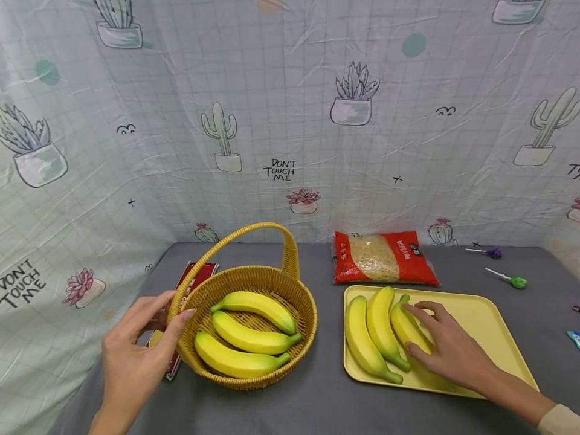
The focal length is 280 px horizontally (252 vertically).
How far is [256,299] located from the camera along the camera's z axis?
581 mm

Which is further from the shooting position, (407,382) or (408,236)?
(408,236)

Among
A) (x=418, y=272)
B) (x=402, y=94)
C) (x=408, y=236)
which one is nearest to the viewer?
(x=402, y=94)

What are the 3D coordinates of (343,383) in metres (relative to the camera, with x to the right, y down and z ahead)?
(0.090, 0.310, 0.478)

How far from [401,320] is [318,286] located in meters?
0.190

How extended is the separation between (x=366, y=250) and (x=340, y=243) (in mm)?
72

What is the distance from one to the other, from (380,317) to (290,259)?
21.4cm

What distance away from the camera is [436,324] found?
47.0 cm

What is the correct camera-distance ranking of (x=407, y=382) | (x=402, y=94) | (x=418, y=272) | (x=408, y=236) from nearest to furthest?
1. (x=407, y=382)
2. (x=402, y=94)
3. (x=418, y=272)
4. (x=408, y=236)

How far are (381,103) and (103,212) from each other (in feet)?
1.897

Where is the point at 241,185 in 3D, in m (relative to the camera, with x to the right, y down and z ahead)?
(-0.114, -0.082, 0.665)

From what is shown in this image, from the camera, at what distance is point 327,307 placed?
60.9 cm

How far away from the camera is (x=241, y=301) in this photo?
1.912 ft

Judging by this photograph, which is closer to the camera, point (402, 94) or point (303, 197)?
point (402, 94)

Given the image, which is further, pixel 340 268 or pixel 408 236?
pixel 408 236

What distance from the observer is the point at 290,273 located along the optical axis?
1.914 feet

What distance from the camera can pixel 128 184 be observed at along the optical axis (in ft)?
1.984

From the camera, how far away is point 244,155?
61.4 centimetres

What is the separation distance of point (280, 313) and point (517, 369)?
41.4 centimetres

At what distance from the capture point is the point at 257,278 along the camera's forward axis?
62.3 centimetres

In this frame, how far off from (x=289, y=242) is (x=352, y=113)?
0.300m

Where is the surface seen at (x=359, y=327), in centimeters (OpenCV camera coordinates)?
(13.1, 22.9, 53.2)

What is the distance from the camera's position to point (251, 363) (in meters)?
0.483
